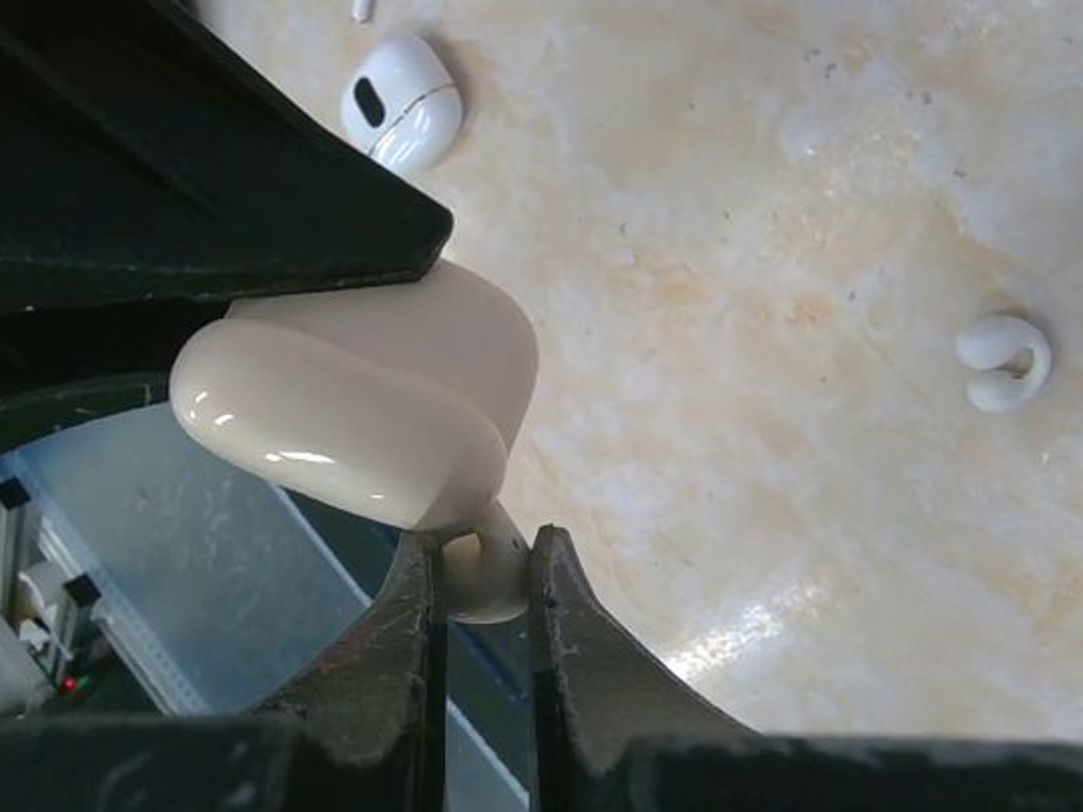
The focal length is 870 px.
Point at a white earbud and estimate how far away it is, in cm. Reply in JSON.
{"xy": [999, 343], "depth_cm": 23.9}
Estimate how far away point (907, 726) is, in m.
0.32
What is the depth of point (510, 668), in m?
0.46
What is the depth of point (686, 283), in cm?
30.5
